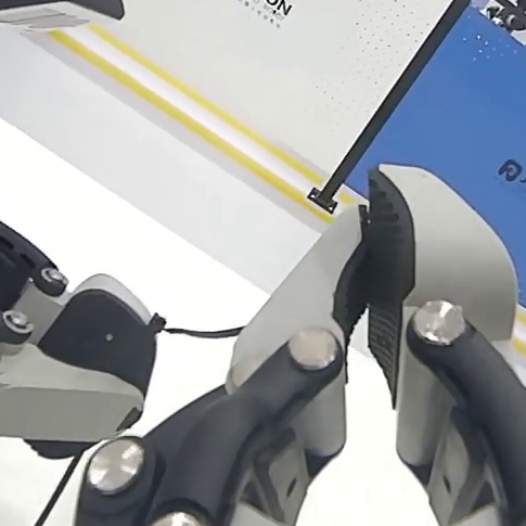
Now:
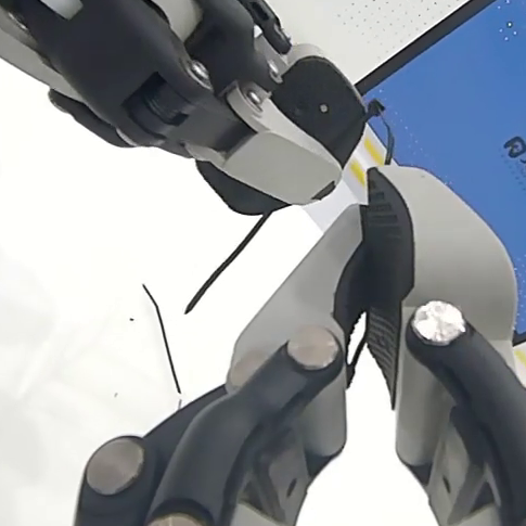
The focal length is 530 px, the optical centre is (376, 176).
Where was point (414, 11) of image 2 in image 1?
[375, 81]
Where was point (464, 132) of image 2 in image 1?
[465, 175]
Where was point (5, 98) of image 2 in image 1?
out of view
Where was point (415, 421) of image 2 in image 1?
on the gripper
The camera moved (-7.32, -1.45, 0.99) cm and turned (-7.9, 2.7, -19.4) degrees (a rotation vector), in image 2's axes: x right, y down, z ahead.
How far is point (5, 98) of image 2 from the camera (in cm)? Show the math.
Same point in image 1: out of view, so can't triangulate
Estimated depth ≈ 36.9 cm
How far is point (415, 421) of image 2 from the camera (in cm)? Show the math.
Same point in image 1: it moves with the camera, so can't triangulate
Estimated depth ≈ 8.8 cm
